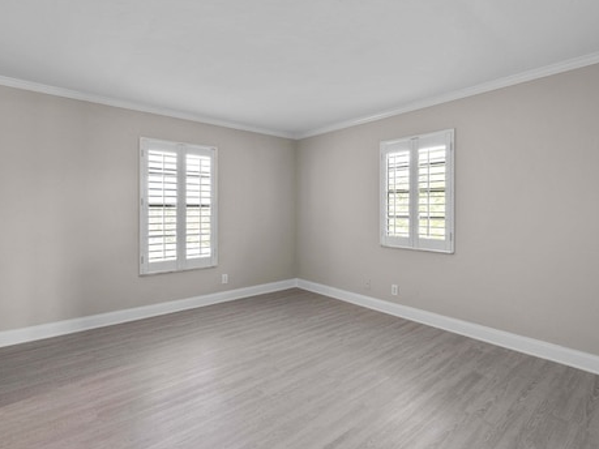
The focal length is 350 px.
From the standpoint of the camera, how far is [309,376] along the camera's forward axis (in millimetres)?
2865

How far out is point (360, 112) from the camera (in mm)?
4534

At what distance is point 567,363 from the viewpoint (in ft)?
9.56

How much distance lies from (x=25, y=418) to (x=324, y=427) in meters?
1.93

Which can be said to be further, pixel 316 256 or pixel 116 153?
pixel 316 256

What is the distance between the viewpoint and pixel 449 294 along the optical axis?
12.6 feet

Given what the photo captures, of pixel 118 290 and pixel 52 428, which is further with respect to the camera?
pixel 118 290

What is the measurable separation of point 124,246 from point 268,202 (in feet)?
7.08

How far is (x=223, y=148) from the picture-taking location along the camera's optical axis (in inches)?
200

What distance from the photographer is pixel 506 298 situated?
11.0 ft

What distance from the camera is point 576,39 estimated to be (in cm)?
249

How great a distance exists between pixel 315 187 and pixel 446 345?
306 centimetres

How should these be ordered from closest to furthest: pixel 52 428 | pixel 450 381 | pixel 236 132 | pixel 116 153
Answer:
pixel 52 428 → pixel 450 381 → pixel 116 153 → pixel 236 132

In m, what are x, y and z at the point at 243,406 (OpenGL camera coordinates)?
(-0.38, -1.25, -2.45)

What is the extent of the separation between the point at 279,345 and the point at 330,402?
1.11m

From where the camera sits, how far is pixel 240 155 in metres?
5.26

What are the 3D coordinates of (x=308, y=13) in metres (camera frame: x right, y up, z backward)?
(0.07, 1.38, -2.26)

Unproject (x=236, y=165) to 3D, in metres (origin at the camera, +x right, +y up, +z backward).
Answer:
(-0.91, 0.88, -5.22)

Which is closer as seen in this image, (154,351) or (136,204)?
(154,351)

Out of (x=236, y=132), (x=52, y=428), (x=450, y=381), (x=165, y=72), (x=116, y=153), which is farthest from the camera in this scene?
(x=236, y=132)

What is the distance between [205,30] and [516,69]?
270cm

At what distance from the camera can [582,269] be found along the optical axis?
284 centimetres

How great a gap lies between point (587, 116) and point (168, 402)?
13.0 ft
